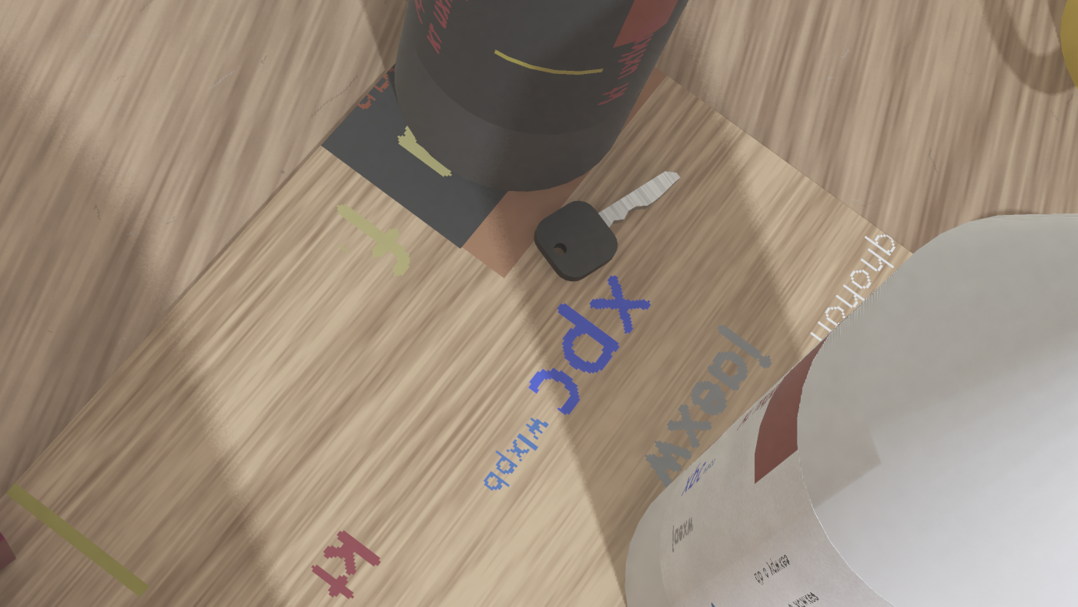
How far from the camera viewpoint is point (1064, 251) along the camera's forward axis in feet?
0.865

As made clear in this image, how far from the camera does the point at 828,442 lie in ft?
1.008

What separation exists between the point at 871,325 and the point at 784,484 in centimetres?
5.1

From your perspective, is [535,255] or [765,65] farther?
[765,65]

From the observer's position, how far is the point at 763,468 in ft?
1.129

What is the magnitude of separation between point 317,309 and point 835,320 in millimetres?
162

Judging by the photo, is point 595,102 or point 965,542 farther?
point 595,102

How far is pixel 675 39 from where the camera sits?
20.94 inches

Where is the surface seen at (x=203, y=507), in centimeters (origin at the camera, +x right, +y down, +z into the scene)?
(-9.4, 5.7, 44.7)

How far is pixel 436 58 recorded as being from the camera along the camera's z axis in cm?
45.2

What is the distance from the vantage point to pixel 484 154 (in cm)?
47.9

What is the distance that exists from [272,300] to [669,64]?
0.509ft

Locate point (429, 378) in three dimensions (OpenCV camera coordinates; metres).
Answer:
(-0.032, 0.022, 0.472)

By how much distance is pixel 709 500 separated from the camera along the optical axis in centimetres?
38.3

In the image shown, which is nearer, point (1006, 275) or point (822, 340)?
point (1006, 275)

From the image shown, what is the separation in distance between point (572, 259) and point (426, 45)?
0.268 feet

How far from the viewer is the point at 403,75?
19.21 inches
